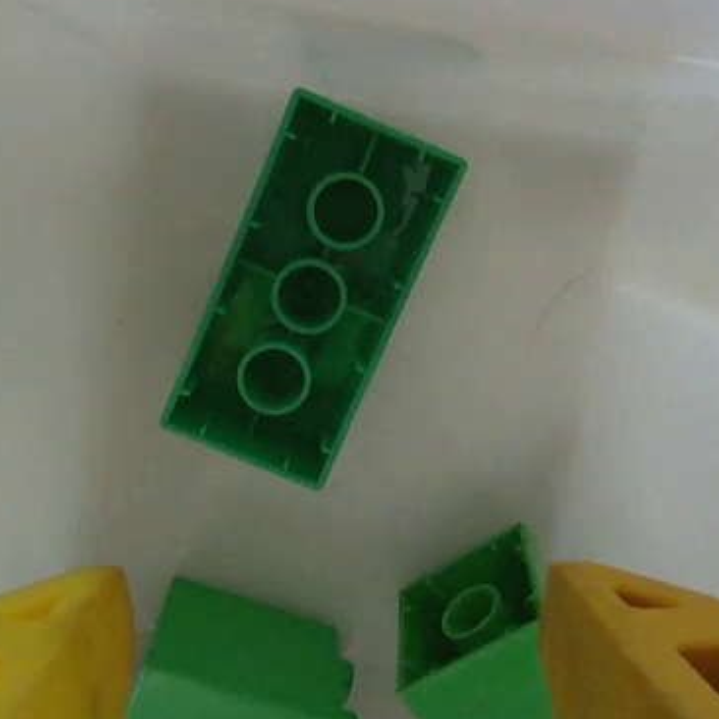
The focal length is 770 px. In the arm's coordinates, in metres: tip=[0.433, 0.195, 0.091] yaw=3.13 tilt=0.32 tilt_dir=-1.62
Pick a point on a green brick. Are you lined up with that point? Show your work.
Green brick: pixel (242, 688)
Going straight down, the gripper lands at: (331, 474)
Error right in the image ≈ -0.018 m
Error up in the image ≈ -0.038 m
Image right, in the arm's axes = (cos(yaw), sin(yaw)) = (cos(3.13), sin(3.13)) = (-1.000, 0.012)
Image up, in the arm's axes = (-sin(yaw), cos(yaw)) = (-0.012, -1.000)
Move = error right × image right + error up × image up = -0.018 × (-1.000, 0.012) + (-0.038) × (-0.012, -1.000) = (0.018, 0.038) m
Target = tip + move = (0.433, 0.195) + (0.018, 0.038) = (0.451, 0.233) m
Length of the move = √(0.018² + 0.038²) = 0.042 m
Lined up (within 0.02 m)? 0.042 ≥ 0.02, so no
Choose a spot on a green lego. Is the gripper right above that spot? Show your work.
Green lego: pixel (352, 195)
Going straight down, the gripper lands at: (331, 474)
Error right in the image ≈ 0.004 m
Error up in the image ≈ 0.050 m
Image right, in the arm's axes = (cos(yaw), sin(yaw)) = (cos(3.13), sin(3.13)) = (-1.000, 0.012)
Image up, in the arm's axes = (-sin(yaw), cos(yaw)) = (-0.012, -1.000)
Move = error right × image right + error up × image up = 0.004 × (-1.000, 0.012) + 0.050 × (-0.012, -1.000) = (-0.005, -0.050) m
Target = tip + move = (0.433, 0.195) + (-0.005, -0.050) = (0.428, 0.145) m
Length of the move = √((-0.005)² + (-0.050)²) = 0.050 m
Lined up (within 0.02 m)? 0.050 ≥ 0.02, so no
